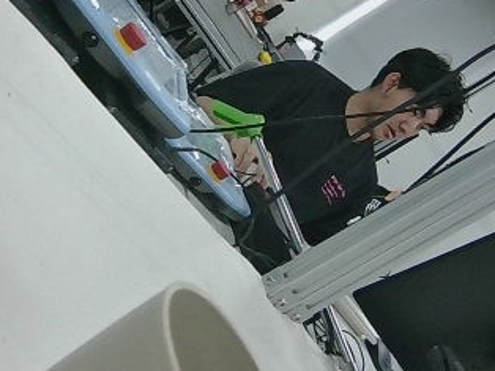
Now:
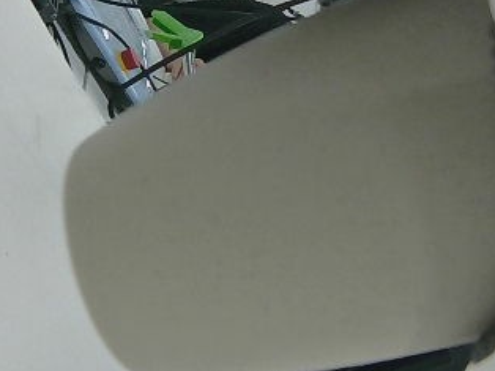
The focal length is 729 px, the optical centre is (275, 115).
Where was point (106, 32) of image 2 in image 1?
[196, 153]
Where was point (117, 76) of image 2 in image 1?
[213, 189]
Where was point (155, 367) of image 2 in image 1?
out of view
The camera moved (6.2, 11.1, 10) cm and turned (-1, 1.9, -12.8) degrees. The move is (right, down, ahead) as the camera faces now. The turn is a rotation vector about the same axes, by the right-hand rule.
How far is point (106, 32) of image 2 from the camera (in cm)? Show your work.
Match in image 1: (196, 153)
Lens distortion: small
With the camera's turn undone = (196, 153) rotated by (1, -1.9, 12.8) degrees = (167, 119)
Shift in y = 119 - 32 = 87 px
Pixels from centre = 119 - 115 = 4 px
Depth = (focal length * move down - pixels from centre * move ahead) / shift = (729 * 11.1 - 4 * 10) / 87 = (8091.9 - 40) / 87 = 8051.9 / 87 = 92.6 cm
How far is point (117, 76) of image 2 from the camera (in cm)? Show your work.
Match in image 1: (213, 189)
Lens distortion: small
With the camera's turn undone = (213, 189) rotated by (1, -1.9, 12.8) degrees = (175, 158)
Shift in y = 158 - 76 = 82 px
Pixels from centre = 158 - 115 = 43 px
Depth = (focal length * move down - pixels from centre * move ahead) / shift = (729 * 11.1 - 43 * 10) / 82 = (8091.9 - 430) / 82 = 7661.9 / 82 = 93.4 cm
